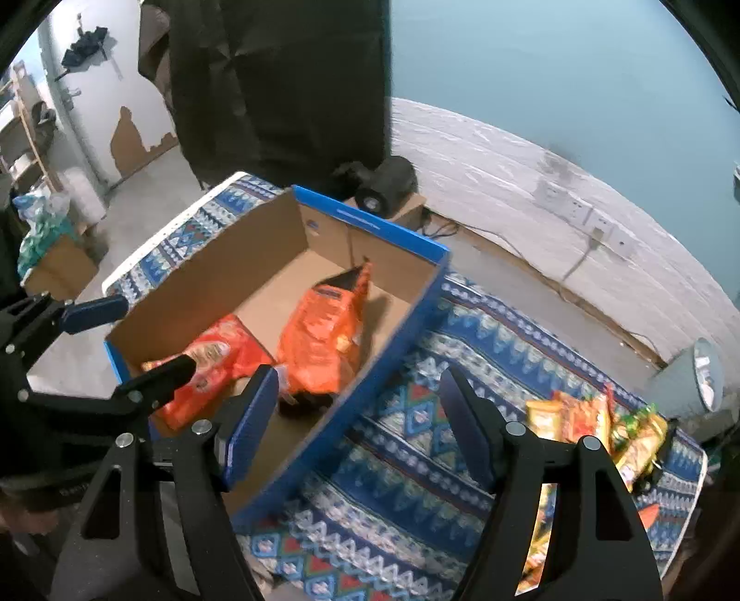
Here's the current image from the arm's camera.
Which is the far one, the surface at column 591, row 328 or the surface at column 494, row 366?
It would be the surface at column 591, row 328.

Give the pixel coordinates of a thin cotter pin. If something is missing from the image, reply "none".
none

What depth would a depth sensor at the camera report for the red-orange bag at column 213, row 365 in inches? If something is missing from the image, reply "none".
Estimated at 10.6 inches.

